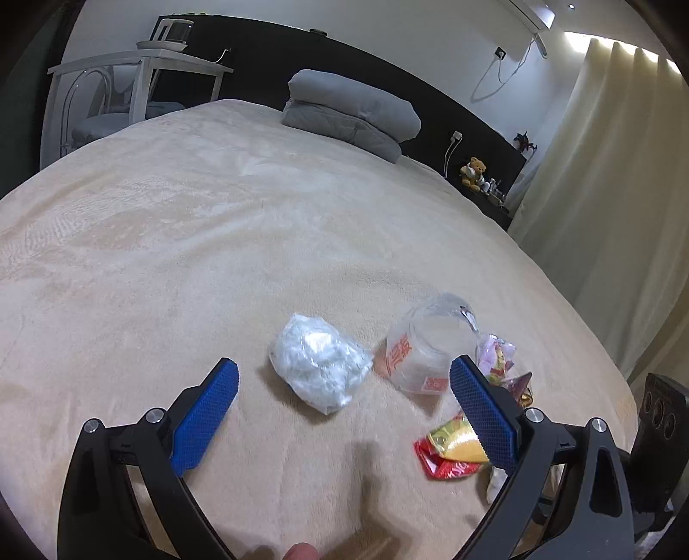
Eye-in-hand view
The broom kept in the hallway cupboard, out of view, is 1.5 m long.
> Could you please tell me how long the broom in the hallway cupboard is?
The broom is 1.5 m long.
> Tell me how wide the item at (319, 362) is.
5.6 centimeters
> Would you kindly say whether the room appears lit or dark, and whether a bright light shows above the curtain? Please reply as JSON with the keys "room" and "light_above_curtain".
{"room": "lit", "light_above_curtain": true}
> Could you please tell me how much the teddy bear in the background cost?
Can't tell from the photo.
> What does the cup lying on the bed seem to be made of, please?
It seems to be made of clear plastic.
